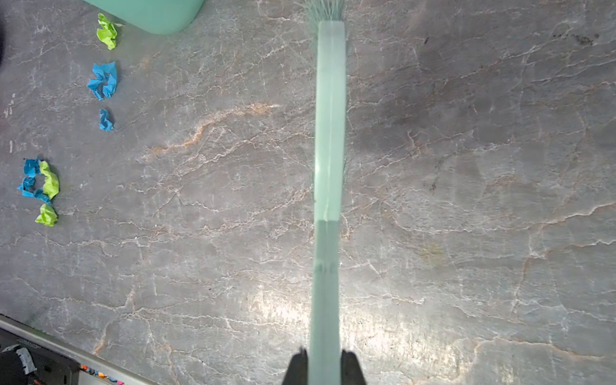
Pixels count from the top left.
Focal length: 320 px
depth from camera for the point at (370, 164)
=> 0.281 metres
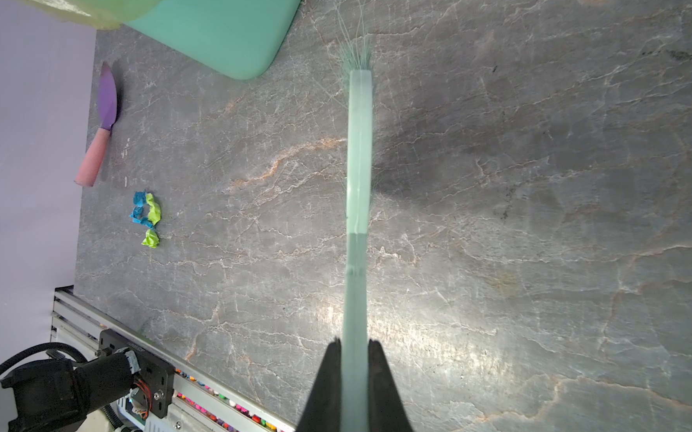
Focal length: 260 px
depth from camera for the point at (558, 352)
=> 0.195 metres
